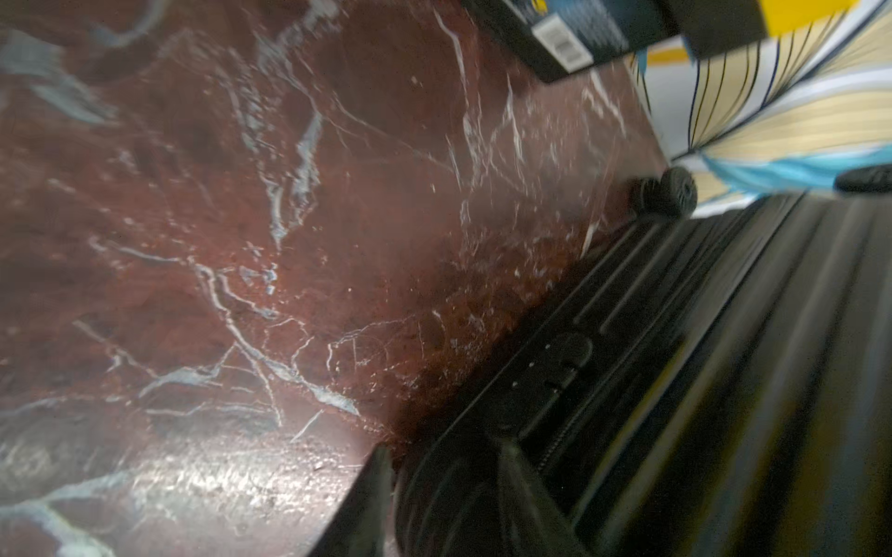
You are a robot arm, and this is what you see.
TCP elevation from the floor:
10.7cm.
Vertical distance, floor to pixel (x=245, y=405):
0.0cm.
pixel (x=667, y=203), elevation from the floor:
3.8cm.
